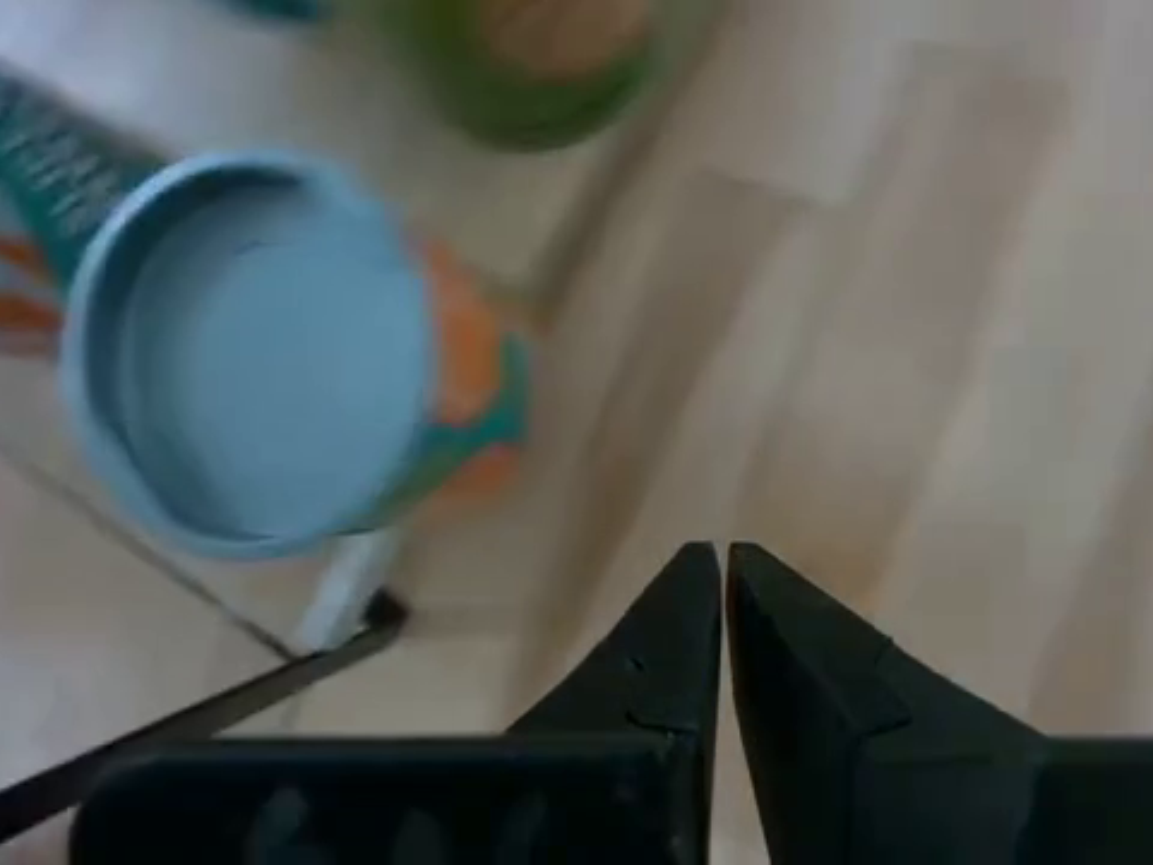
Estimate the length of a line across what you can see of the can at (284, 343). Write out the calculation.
Real span ≈ 6.9 cm
Opposite edges: (224, 155), (344, 531)
Span in pixels = sqrt((344 - 224)^2 + (531 - 155)^2) = 395 px
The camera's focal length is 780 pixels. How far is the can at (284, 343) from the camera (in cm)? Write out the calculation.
Distance from the camera = focal length * real span / span in pixels = 780 * 6.9 / 395 = 13.6 cm
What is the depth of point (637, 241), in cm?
23.0
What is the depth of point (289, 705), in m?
0.244
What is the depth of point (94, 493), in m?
0.256
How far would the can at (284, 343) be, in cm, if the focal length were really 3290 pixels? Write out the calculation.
Distance from the camera = focal length * real span / span in pixels = 3290 * 6.9 / 395 = 57.5 cm
